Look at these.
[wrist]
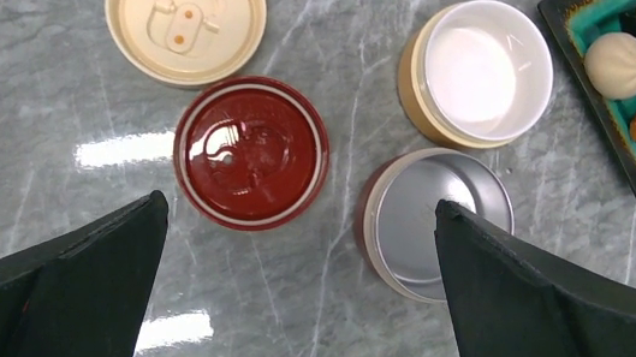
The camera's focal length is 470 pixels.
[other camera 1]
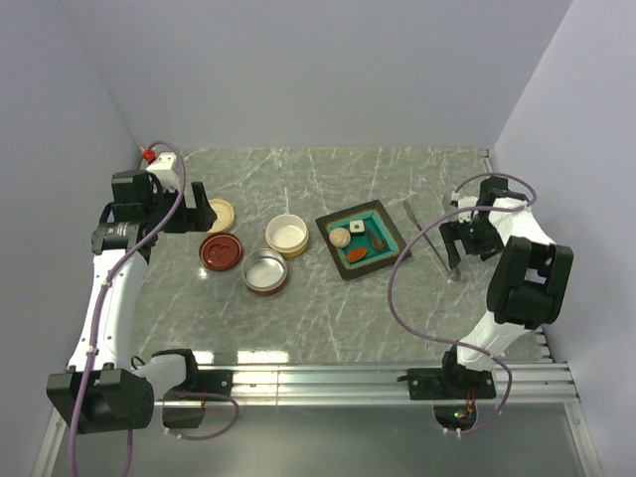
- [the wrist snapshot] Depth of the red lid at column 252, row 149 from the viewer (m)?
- 0.366 meters.
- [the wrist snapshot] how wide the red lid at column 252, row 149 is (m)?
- 0.118 meters.
